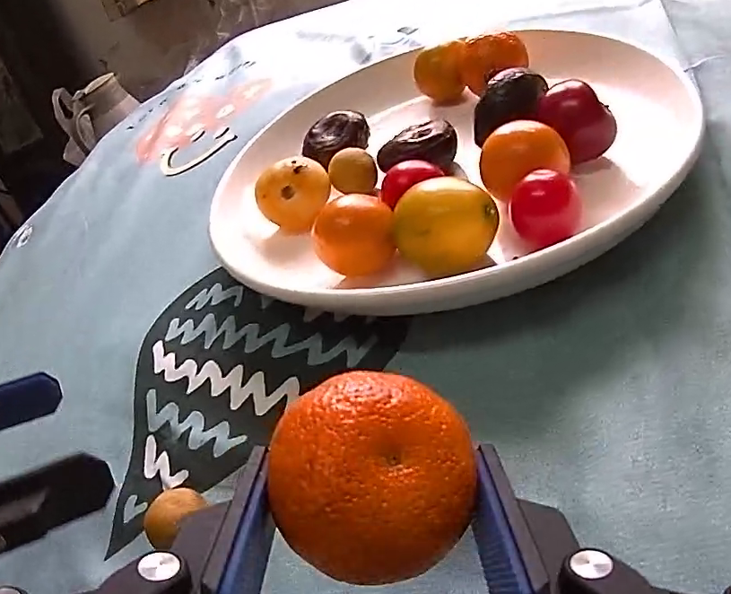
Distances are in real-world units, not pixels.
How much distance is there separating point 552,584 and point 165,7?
152.2 centimetres

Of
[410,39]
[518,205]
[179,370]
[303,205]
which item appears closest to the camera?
[518,205]

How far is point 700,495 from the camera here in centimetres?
12.3

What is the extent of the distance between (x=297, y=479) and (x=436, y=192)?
132 mm

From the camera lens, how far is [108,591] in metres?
0.07

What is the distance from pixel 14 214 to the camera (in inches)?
72.22

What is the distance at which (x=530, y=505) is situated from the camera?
94 mm

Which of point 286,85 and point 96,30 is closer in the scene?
point 286,85

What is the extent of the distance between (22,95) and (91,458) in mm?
1679

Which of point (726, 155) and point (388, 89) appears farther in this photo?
point (388, 89)

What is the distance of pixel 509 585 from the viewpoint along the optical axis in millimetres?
77

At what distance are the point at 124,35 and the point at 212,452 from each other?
1.53m

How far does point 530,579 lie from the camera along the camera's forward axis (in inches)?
2.82

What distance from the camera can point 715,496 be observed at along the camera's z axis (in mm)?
121

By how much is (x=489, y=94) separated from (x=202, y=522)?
0.23 meters

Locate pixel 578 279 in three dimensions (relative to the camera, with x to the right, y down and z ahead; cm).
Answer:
(8.1, -0.7, 19.9)

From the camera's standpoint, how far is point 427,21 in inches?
17.78

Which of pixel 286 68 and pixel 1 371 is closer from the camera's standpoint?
pixel 1 371

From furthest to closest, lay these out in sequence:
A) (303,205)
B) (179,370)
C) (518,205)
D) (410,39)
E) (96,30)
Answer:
1. (96,30)
2. (410,39)
3. (303,205)
4. (179,370)
5. (518,205)

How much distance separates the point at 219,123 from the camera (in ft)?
1.44

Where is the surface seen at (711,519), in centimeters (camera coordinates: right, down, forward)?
(9.2, 5.8, 11.7)

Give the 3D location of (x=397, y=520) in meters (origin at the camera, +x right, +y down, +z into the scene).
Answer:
(0.006, 0.040, 0.094)

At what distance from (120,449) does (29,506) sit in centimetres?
11.8
